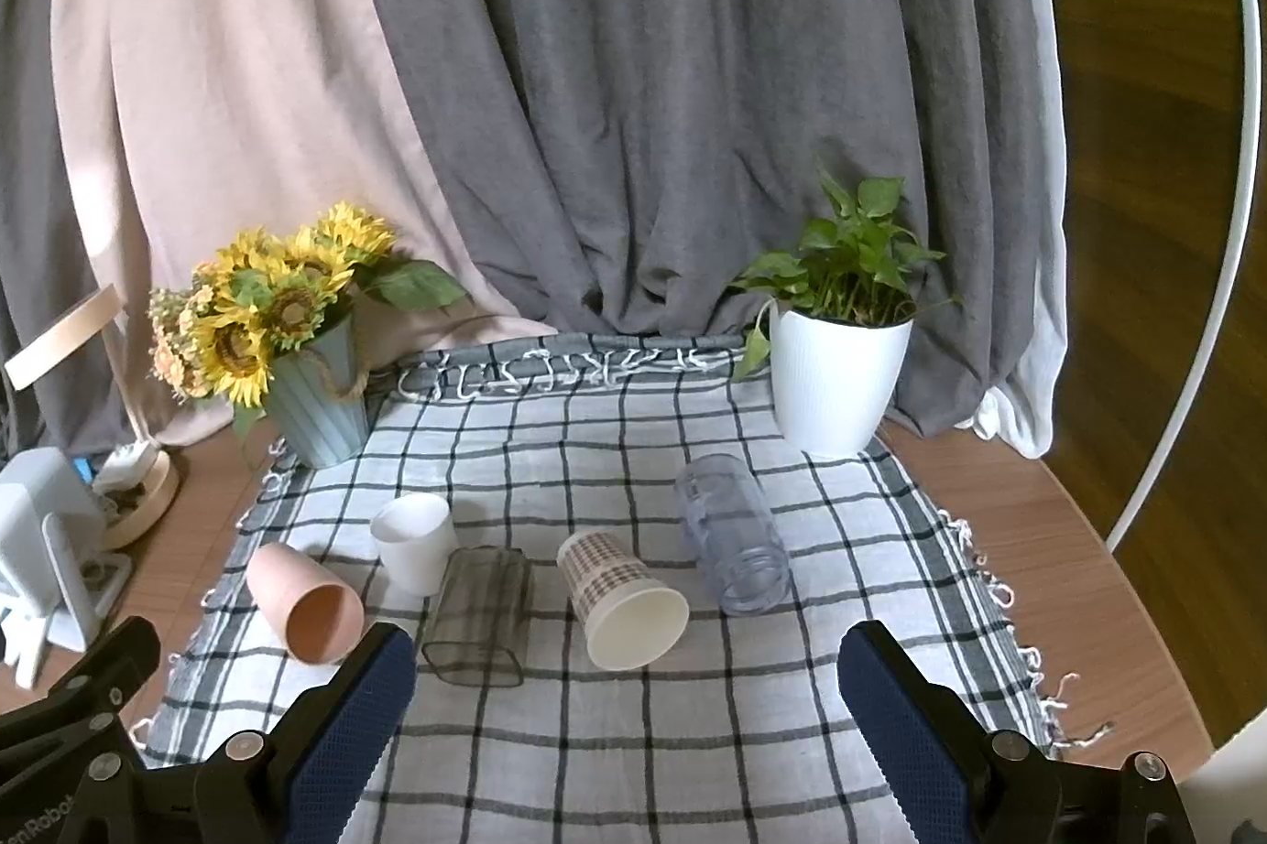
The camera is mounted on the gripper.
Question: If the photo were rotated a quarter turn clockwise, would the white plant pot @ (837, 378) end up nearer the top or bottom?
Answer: Bottom

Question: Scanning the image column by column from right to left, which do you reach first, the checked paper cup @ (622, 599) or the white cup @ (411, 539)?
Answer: The checked paper cup

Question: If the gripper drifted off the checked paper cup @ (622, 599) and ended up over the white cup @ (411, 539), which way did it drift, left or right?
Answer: Left

